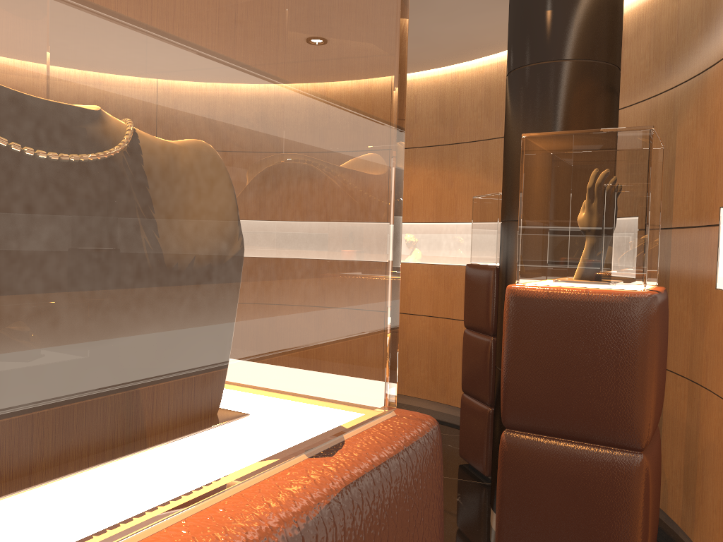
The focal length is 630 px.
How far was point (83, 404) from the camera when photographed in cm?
22

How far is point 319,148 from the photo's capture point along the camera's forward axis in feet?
1.12

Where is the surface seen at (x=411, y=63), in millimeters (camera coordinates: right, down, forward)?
(461, -1925, 5796)

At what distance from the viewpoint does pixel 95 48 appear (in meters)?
0.22

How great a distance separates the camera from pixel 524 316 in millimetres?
2046

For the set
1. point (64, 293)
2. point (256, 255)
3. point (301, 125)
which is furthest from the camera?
point (301, 125)

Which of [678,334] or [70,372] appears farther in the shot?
[678,334]

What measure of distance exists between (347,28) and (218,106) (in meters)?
0.12

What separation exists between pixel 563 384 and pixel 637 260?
0.45 m

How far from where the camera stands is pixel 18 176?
0.20 metres

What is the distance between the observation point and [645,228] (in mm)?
1896

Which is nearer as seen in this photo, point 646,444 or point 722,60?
point 646,444

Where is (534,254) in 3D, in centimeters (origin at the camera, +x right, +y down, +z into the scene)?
(57, -5, 207)

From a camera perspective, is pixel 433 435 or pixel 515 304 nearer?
pixel 433 435

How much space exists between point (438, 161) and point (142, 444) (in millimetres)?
5980

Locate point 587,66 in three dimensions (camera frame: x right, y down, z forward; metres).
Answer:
(1.17, -1.06, 3.24)

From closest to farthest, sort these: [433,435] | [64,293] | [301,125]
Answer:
[64,293] < [301,125] < [433,435]

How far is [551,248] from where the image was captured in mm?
2038

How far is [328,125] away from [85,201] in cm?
16

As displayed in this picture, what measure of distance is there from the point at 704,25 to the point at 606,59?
0.61m

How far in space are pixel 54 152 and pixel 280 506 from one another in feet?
0.59

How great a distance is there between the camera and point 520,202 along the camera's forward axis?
208 cm

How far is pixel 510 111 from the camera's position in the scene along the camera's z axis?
349cm
